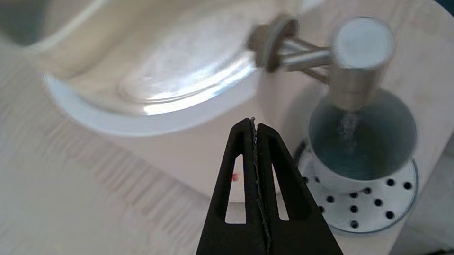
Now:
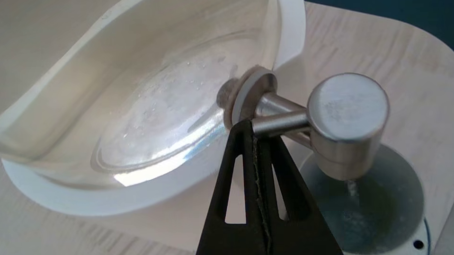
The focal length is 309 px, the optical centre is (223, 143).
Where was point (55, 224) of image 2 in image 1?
[71, 174]
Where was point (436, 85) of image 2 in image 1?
[433, 48]
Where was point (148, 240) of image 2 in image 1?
[162, 187]
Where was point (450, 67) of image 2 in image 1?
[448, 31]
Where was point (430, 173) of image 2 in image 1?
[421, 128]
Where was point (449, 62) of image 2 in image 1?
[447, 26]
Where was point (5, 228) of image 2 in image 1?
[23, 178]
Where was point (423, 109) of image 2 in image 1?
[420, 71]
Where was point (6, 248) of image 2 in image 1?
[25, 195]
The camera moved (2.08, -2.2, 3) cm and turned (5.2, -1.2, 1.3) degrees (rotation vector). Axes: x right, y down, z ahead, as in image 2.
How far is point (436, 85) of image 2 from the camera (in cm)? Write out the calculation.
In image 1: (433, 48)
Lens distortion: small
Without the rotation = (433, 48) rotated by (-5.2, 1.2, -1.3) degrees = (435, 72)
Disparity in y = 72 − 85 = -13 px
Pixels from centre = 72 − 143 = -71 px
Depth = (focal length × move down − pixels from centre × move ahead) ÷ disparity = (309 × (-2.2) − (-71) × 3) ÷ (-13) = (-679.8 − (-213)) ÷ (-13) = -466.8 ÷ (-13) = 35.9 cm
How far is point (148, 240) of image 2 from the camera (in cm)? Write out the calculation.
In image 1: (162, 187)
Lens distortion: small
Without the rotation = (162, 187) rotated by (-5.2, 1.2, -1.3) degrees = (169, 217)
Disparity in y = 217 − 240 = -23 px
Pixels from centre = 217 − 143 = 74 px
Depth = (focal length × move down − pixels from centre × move ahead) ÷ disparity = (309 × (-2.2) − 74 × 3) ÷ (-23) = (-679.8 − 222) ÷ (-23) = -901.8 ÷ (-23) = 39.2 cm
